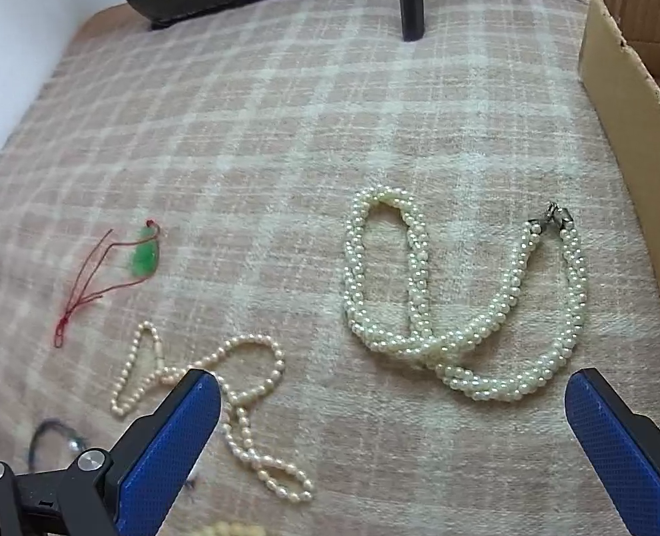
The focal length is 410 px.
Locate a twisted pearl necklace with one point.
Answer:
[461,335]

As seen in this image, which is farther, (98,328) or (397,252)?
(98,328)

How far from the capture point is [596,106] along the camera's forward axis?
17.4 centimetres

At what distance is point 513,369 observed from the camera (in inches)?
5.47

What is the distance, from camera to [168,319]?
0.635 feet

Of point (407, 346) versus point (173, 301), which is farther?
point (173, 301)

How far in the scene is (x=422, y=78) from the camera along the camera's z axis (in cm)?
22.1

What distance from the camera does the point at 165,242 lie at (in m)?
0.216

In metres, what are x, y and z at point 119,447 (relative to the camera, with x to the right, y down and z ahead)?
(-0.047, 0.038, 0.074)

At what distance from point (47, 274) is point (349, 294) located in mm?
218

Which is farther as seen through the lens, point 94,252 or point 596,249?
point 94,252

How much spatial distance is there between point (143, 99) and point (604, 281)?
0.346 meters

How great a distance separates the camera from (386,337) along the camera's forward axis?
155mm

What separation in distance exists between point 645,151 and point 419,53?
160 millimetres

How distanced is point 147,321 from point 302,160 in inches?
4.62

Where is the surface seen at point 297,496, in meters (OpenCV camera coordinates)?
(-0.015, 0.087, 0.140)

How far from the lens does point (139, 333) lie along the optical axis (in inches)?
7.65

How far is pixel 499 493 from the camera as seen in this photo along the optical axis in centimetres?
12.1

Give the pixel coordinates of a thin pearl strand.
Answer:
(242, 409)
